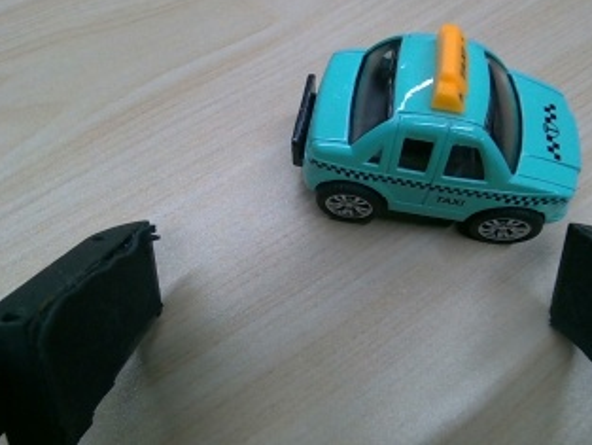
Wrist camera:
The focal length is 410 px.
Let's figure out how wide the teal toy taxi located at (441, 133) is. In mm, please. 42
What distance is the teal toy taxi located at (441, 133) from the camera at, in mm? 85
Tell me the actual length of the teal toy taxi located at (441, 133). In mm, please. 67
